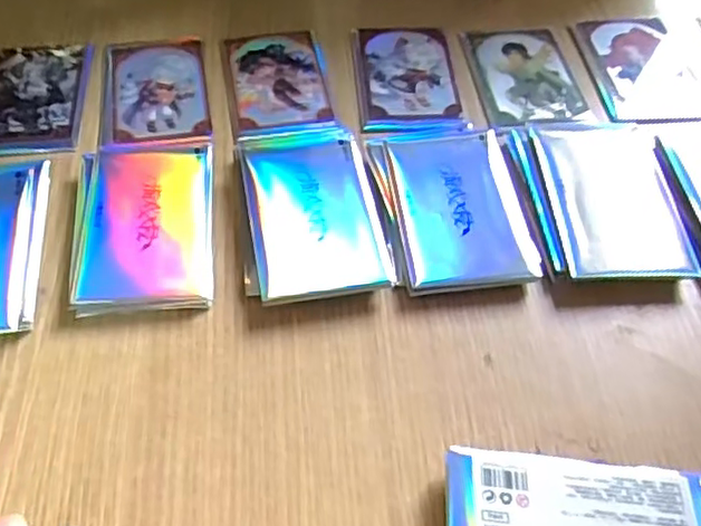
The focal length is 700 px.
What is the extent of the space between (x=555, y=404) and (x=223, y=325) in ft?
0.475

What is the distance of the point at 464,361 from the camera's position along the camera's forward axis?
30.4 cm

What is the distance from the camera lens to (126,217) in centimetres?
33.2

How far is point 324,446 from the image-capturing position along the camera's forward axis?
0.277m

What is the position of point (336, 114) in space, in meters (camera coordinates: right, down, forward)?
(-0.008, -0.084, 0.398)

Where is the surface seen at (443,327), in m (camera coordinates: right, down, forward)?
(0.041, 0.029, 0.314)

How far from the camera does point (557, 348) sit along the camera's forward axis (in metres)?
0.309

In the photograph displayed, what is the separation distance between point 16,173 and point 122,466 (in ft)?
0.540

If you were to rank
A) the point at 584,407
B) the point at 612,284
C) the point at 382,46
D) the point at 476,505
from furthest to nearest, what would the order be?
the point at 382,46, the point at 612,284, the point at 584,407, the point at 476,505

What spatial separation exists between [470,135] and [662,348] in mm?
141

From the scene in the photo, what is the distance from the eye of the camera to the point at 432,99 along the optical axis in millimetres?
407

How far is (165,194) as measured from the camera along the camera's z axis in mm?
343

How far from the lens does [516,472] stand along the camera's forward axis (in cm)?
26.1

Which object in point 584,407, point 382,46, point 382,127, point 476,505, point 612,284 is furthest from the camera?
point 382,46

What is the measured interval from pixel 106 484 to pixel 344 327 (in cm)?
11.6

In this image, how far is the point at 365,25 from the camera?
0.456 meters

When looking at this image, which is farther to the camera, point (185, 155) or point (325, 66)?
point (325, 66)

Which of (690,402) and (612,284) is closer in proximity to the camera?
(690,402)

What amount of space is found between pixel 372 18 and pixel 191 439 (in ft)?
0.999

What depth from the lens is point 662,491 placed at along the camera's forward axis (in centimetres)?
26.1

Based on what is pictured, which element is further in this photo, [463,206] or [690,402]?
[463,206]

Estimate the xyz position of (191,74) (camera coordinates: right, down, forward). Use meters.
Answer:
(-0.095, -0.113, 0.415)
